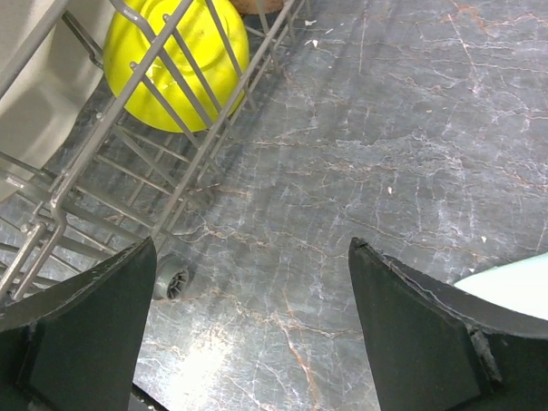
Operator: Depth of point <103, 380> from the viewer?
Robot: 4 inches.
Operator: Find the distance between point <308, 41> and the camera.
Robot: 14 inches.
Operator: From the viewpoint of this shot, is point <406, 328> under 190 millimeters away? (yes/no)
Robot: Yes.
